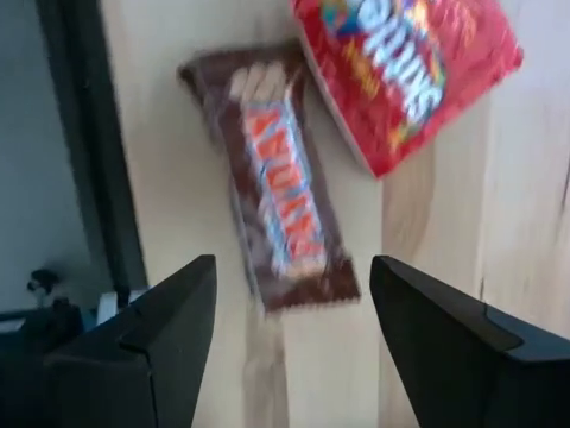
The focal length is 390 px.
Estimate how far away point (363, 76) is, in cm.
12.5
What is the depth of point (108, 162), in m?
0.144
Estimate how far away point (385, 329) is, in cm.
9.8
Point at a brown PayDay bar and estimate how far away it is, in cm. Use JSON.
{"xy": [245, 82], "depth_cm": 12.4}
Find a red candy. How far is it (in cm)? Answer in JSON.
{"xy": [409, 57], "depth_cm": 12.6}
